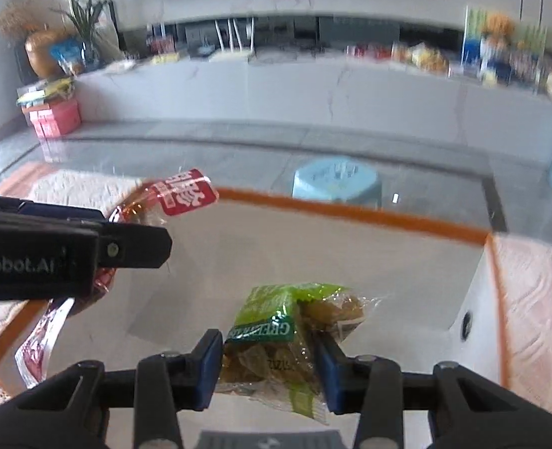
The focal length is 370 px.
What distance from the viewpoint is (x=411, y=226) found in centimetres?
25.8

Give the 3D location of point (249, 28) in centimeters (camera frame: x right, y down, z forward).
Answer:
(-12.3, -93.8, 161.5)

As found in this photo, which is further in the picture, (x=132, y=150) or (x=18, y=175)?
(x=132, y=150)

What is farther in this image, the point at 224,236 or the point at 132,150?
the point at 132,150

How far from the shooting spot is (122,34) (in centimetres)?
185.2

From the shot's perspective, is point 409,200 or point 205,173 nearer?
point 409,200

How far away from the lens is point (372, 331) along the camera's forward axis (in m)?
0.315

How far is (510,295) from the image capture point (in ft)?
1.098

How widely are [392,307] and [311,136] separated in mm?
1334

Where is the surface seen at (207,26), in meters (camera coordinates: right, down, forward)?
(-0.343, -1.012, 1.698)

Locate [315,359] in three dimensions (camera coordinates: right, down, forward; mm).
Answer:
(14, 47, 126)

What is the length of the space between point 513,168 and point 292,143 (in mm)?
934

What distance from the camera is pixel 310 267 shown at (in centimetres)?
31.0

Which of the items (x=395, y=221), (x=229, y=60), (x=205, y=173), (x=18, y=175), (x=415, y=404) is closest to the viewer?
(x=415, y=404)

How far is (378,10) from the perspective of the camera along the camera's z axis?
1.423 meters

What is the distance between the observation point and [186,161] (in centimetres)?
149.0

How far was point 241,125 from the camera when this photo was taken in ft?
5.547

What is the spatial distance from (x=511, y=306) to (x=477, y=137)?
1.292 m

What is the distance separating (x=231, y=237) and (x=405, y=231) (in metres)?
0.145

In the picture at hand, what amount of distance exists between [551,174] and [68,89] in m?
2.428

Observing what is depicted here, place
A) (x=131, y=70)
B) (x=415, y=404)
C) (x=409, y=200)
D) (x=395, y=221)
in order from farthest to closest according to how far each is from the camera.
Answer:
(x=131, y=70) → (x=409, y=200) → (x=395, y=221) → (x=415, y=404)

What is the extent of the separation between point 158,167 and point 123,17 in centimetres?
107.3

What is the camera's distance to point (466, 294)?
26.8 centimetres
